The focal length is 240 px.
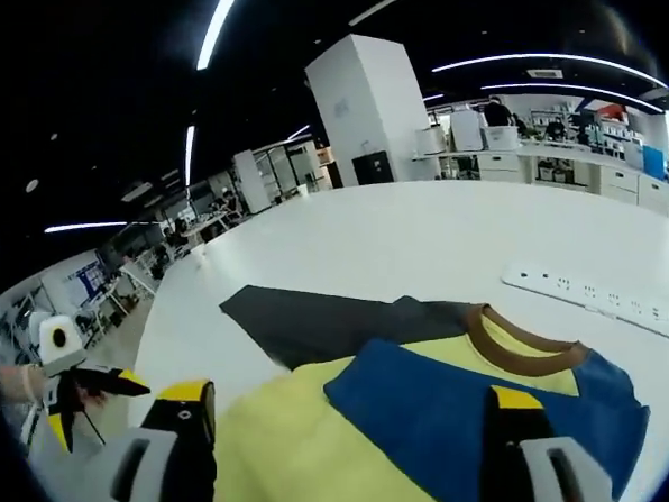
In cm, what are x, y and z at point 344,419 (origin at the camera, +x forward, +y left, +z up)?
(15.9, -0.7, -13.7)

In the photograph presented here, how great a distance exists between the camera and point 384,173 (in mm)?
2403

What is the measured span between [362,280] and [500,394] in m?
0.30

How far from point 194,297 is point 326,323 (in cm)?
46.7

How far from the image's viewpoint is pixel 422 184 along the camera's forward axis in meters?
0.85

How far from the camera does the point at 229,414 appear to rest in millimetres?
192

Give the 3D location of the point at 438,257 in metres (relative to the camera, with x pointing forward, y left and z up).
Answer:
(0.351, -0.164, -0.008)

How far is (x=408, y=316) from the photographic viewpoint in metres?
0.25

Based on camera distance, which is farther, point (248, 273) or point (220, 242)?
point (220, 242)

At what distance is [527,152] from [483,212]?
5.743 ft

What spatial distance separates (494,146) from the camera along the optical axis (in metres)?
1.55

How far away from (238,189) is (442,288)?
19.130 feet

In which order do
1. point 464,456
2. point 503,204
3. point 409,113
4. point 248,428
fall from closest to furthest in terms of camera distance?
point 464,456, point 248,428, point 503,204, point 409,113

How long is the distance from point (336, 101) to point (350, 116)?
317mm

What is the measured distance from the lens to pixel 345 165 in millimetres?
2963

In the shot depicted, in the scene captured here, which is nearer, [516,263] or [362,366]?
[362,366]

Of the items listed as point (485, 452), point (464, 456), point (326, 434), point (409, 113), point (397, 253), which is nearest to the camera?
point (485, 452)

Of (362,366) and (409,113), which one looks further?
(409,113)

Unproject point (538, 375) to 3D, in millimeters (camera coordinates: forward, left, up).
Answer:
(119, -167, -97)

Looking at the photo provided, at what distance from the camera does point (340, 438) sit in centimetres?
14.3

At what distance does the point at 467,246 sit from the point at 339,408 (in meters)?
0.32

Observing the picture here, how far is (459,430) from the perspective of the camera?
0.11 m

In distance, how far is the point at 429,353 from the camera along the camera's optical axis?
0.20 m
